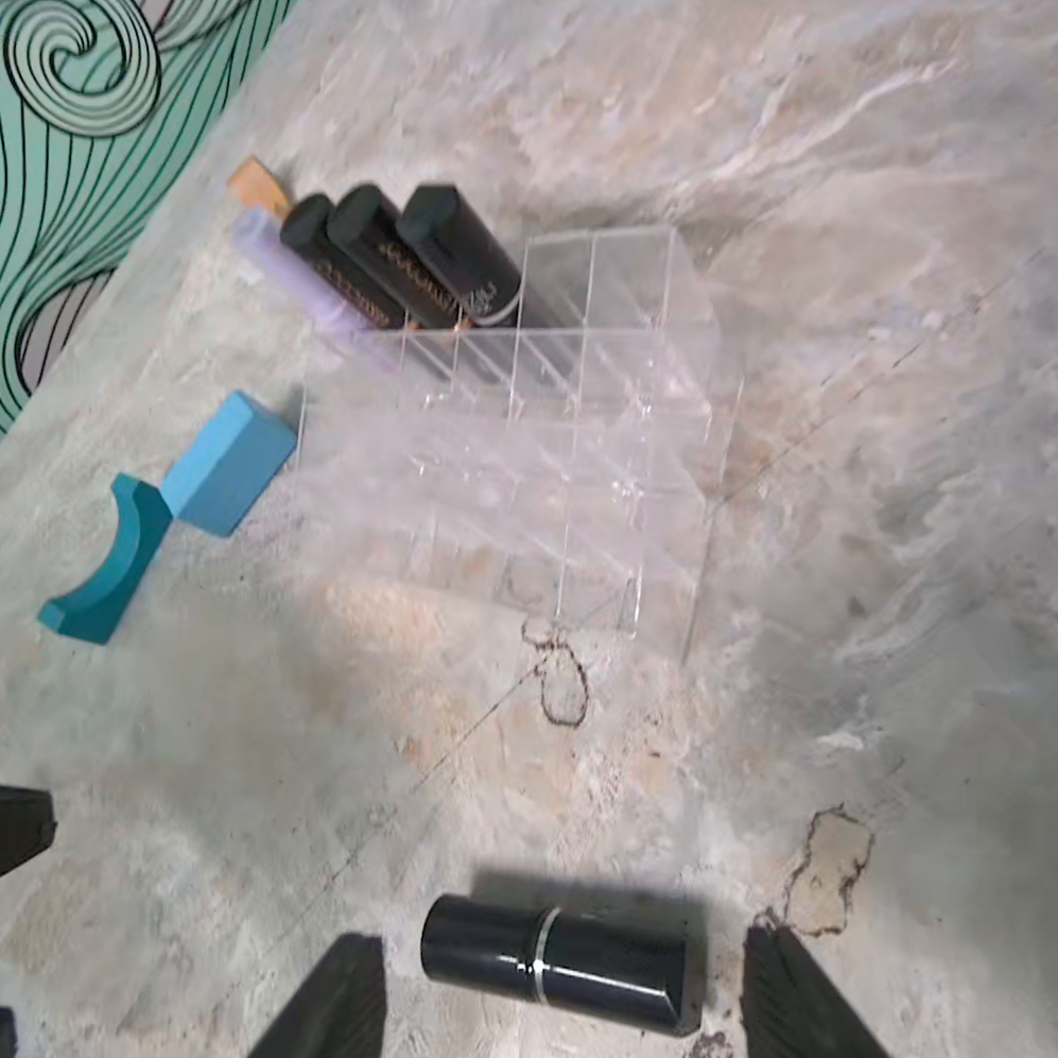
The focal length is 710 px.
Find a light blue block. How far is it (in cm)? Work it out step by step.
Location: (241, 449)
Edge pixels: (186, 521), (269, 411)
Size in pixels = √((269 - 186)² + (521 - 411)²) = 138 px
Physical size ≈ 5.8 cm
Depth = focal length × physical size / size in pixels = 710 × 5.8 / 138 = 29.8 cm
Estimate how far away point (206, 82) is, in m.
0.606
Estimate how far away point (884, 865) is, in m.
0.170
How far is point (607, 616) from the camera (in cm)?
22.3
